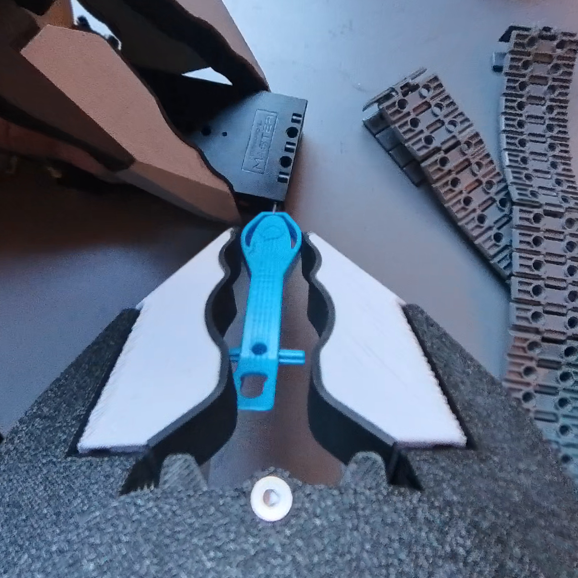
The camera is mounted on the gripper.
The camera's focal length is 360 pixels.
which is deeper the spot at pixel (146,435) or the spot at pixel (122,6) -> the spot at pixel (122,6)
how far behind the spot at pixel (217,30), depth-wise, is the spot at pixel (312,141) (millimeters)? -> 51 mm
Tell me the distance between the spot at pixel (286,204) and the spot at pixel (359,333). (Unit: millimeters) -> 116 mm
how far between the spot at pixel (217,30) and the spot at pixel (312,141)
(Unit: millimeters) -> 72 mm
